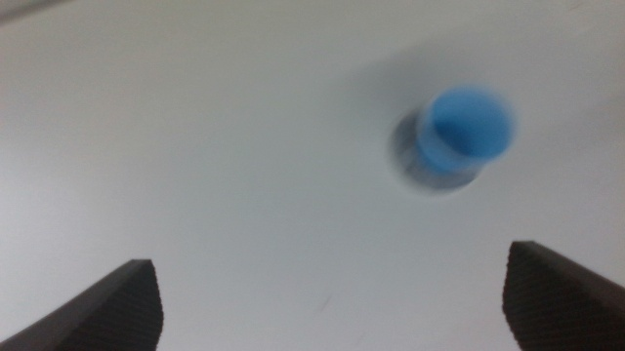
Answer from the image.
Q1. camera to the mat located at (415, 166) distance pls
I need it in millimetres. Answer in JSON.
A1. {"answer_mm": 416}

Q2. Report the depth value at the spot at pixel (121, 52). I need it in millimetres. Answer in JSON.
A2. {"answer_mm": 450}

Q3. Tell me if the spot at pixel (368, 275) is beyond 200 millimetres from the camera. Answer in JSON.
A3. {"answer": true}

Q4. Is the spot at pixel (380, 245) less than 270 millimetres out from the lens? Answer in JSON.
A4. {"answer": false}

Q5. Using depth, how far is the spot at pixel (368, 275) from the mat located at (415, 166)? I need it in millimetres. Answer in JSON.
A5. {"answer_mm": 111}

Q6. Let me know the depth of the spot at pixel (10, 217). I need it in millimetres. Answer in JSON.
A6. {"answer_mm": 412}

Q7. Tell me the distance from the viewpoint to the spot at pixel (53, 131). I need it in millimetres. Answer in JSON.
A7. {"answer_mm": 432}

